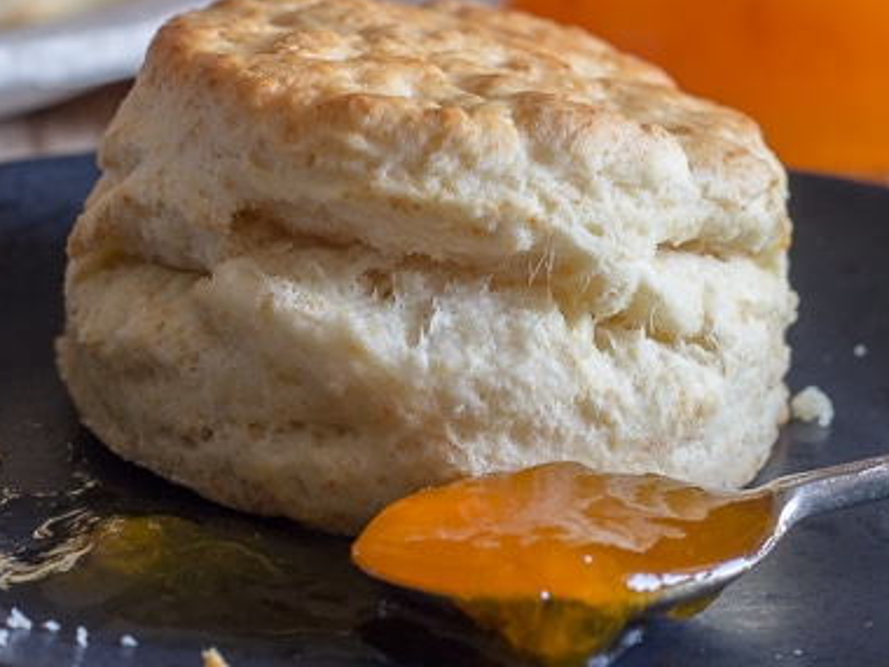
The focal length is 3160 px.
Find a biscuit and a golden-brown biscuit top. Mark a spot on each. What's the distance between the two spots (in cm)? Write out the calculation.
Biscuit: pixel (417, 260), depth ≈ 28.2 cm
Golden-brown biscuit top: pixel (431, 141), depth ≈ 27.6 cm
Gap across the image ≈ 1.1 cm
Depth gap = 28.2 - 27.6 = 0.6 cm
Straight-line distance = sqrt(gap across the image^2 + depth gap^2) = sqrt(1.1^2 + 0.6^2) = 1.3 cm
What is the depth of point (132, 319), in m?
0.294
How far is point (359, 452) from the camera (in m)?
0.281
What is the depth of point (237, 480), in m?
0.286
